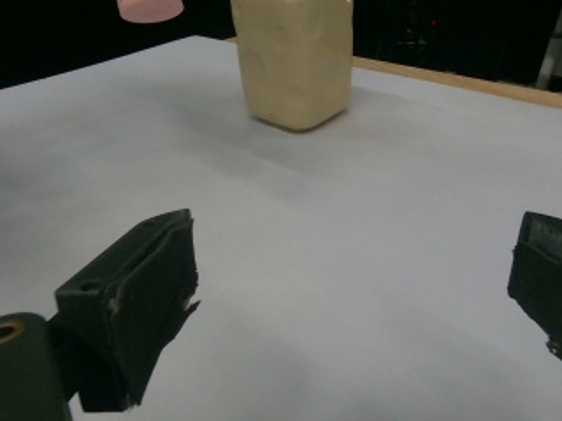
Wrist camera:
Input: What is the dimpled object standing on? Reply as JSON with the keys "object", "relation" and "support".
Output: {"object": "cream dimpled container", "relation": "on", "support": "pale tabletop"}
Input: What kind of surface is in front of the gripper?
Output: A flat, pale tabletop
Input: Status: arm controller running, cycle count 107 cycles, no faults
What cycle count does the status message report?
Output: The status message reports a count of 107 cycles.
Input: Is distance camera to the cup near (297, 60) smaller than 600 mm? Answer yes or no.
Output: yes
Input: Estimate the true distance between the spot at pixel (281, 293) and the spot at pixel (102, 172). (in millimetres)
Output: 200 mm
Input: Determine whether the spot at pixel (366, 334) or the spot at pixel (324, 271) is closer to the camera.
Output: the spot at pixel (366, 334)
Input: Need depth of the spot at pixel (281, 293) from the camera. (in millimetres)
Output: 203 mm
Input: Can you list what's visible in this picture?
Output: There is a cream-coloured container with dimples, part of a pink object, a pale tabletop and two dark gripper fingers.
